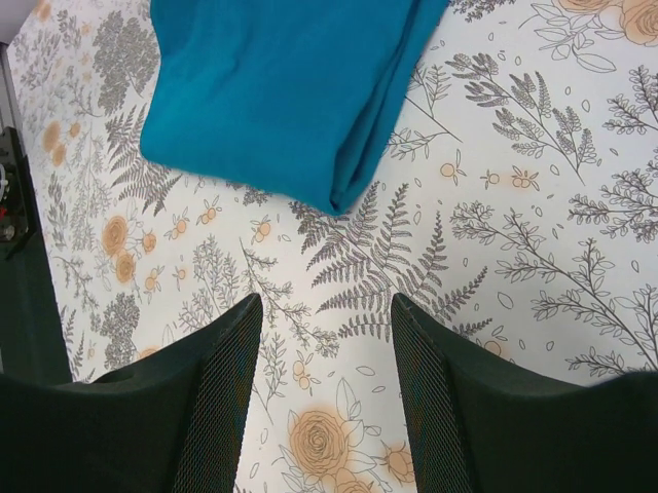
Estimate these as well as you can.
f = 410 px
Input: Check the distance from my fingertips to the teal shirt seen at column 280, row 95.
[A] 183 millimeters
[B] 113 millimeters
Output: A
